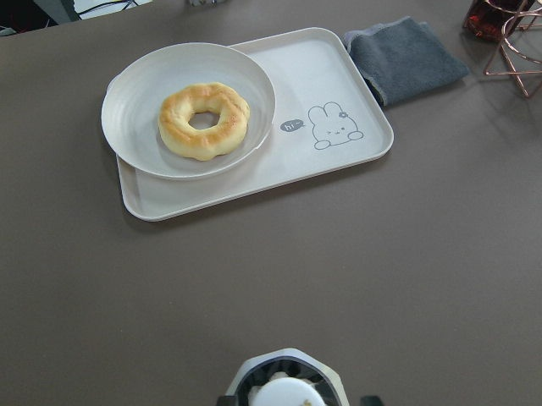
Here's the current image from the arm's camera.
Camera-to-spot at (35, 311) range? around 370 millimeters
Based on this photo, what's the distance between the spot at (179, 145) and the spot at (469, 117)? around 341 millimeters
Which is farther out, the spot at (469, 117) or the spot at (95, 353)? the spot at (469, 117)
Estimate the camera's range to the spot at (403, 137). around 457 millimeters
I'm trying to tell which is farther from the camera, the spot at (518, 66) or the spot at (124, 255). the spot at (518, 66)
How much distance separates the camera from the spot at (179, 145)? around 422 millimeters
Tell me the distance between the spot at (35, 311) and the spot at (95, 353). around 75 millimeters
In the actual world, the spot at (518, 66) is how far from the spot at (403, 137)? around 201 millimeters
